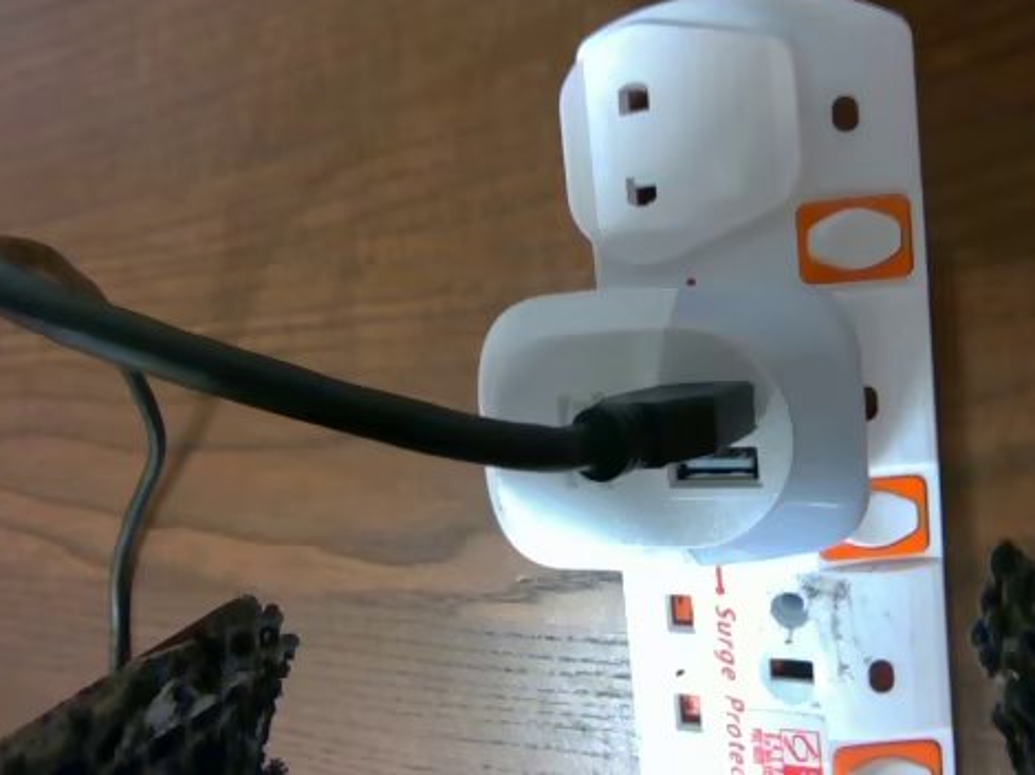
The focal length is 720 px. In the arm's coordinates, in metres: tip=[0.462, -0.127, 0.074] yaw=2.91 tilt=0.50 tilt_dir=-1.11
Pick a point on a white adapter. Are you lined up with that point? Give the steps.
White adapter: pixel (767, 500)
Where the gripper would land: (651, 578)
Offset right in the image: about 0.018 m
Offset up in the image: about 0.016 m
Image right, in the arm's axes = (cos(yaw), sin(yaw)) = (cos(2.91), sin(2.91)) = (-0.973, 0.230)
Image up, in the arm's axes = (-sin(yaw), cos(yaw)) = (-0.230, -0.973)
Move = offset right * image right + offset up * image up = 0.018 * (-0.973, 0.230) + 0.016 * (-0.230, -0.973) = (-0.021, -0.011) m
Goal = tip + move = (0.462, -0.127) + (-0.021, -0.011) = (0.441, -0.138) m
Length of the move = sqrt((-0.021)^2 + (-0.011)^2) = 0.024 m
Lined up (within 0.02 m)? 0.024 >= 0.02, so no
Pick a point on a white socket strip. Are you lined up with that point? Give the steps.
White socket strip: pixel (743, 155)
Where the gripper would land: (651, 578)
Offset right in the image: about 0.010 m
Offset up in the image: about 0.074 m
Image right, in the arm's axes = (cos(yaw), sin(yaw)) = (cos(2.91), sin(2.91)) = (-0.973, 0.230)
Image up, in the arm's axes = (-sin(yaw), cos(yaw)) = (-0.230, -0.973)
Move = offset right * image right + offset up * image up = 0.010 * (-0.973, 0.230) + 0.074 * (-0.230, -0.973) = (-0.027, -0.070) m
Goal = tip + move = (0.462, -0.127) + (-0.027, -0.070) = (0.435, -0.197) m
Length of the move = sqrt((-0.027)^2 + (-0.070)^2) = 0.075 m
Lined up (within 0.02 m)? 0.075 >= 0.02, so no
